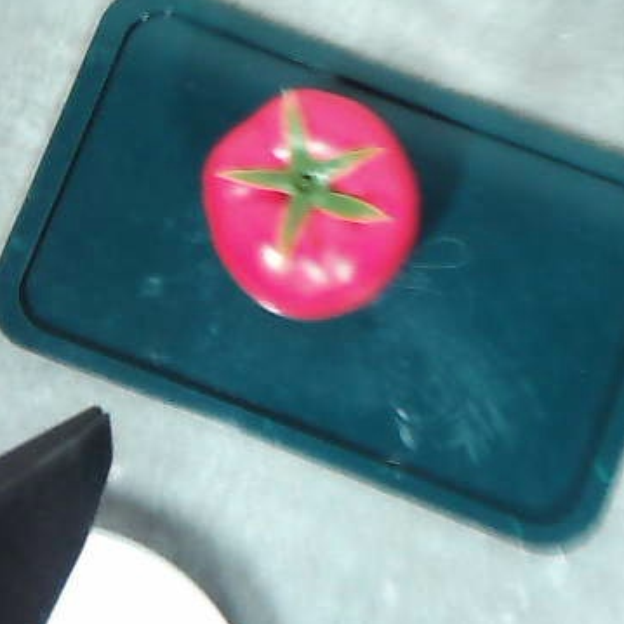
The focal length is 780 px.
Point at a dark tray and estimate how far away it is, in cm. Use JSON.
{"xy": [480, 393], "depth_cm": 31.8}
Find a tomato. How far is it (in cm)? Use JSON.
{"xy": [310, 193], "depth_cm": 26.1}
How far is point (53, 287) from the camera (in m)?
0.319
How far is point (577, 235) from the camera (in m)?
0.321
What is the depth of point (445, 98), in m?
0.322
